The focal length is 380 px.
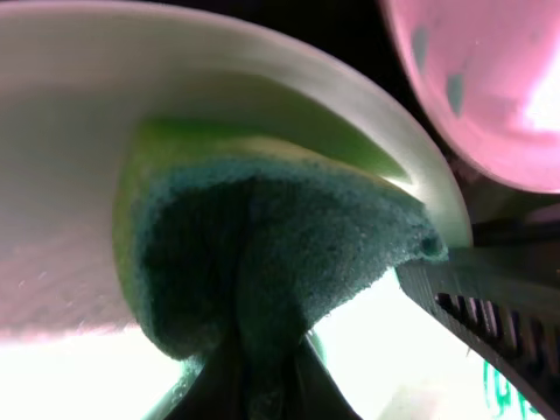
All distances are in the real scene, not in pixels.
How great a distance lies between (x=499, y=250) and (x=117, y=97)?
3.54 inches

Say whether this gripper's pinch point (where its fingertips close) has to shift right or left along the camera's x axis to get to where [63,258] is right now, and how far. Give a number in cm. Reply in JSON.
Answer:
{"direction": "left", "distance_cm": 4.7}

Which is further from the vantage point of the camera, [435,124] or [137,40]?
[435,124]

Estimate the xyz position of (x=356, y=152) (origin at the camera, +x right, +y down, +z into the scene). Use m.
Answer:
(0.019, -0.014, 0.095)

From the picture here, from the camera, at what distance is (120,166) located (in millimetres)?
83

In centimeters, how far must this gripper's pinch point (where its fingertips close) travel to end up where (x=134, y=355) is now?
3.8

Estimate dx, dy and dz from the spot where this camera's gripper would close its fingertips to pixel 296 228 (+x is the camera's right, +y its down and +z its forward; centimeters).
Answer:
(0.9, -3.0, -1.1)

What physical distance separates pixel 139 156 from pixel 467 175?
0.102 meters

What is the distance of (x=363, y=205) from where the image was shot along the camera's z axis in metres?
0.085

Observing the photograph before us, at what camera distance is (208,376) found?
6.6cm

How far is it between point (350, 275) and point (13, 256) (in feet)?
0.258

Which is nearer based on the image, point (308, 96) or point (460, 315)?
point (308, 96)

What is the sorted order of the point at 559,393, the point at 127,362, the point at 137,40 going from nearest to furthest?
the point at 137,40 < the point at 559,393 < the point at 127,362

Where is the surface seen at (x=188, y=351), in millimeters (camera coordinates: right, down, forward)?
(-23, 35, 92)

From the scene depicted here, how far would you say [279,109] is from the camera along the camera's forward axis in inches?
3.32

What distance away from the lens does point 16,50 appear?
60 millimetres

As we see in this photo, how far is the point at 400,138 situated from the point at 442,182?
18mm

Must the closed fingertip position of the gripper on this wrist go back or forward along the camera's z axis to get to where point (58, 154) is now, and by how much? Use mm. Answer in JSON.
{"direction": "back", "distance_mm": 18}

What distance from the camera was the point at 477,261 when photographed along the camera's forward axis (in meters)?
0.093

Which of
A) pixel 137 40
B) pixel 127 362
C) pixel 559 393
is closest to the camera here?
pixel 137 40

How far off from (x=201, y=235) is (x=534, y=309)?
0.075 m

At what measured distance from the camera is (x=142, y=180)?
7.7 cm

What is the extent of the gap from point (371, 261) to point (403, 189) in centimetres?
2.3

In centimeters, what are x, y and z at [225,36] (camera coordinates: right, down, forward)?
(-1.0, -3.2, 7.0)

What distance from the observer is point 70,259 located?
89 mm

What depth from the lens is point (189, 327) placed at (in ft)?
0.295

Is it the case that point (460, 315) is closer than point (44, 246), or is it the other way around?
point (44, 246)
